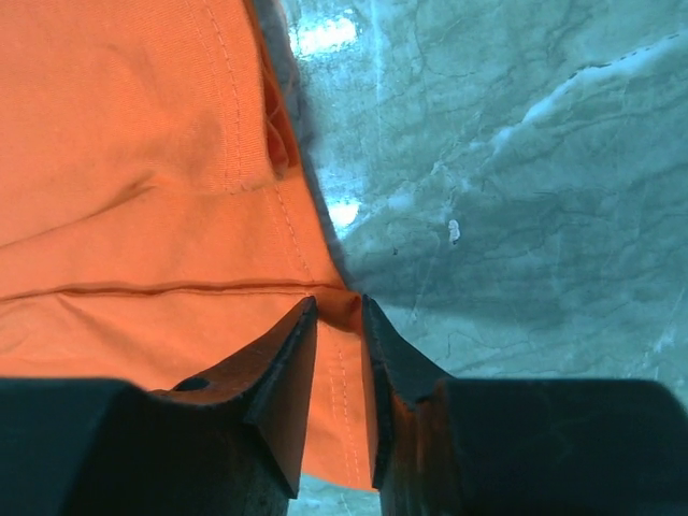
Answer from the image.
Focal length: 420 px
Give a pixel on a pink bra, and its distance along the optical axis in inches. There isn't a pink bra in this view.
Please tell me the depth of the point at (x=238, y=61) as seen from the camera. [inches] About 4.7 inches.
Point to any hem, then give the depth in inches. (x=339, y=304), 6.2 inches
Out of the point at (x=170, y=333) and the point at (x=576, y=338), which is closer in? Looks like the point at (x=576, y=338).
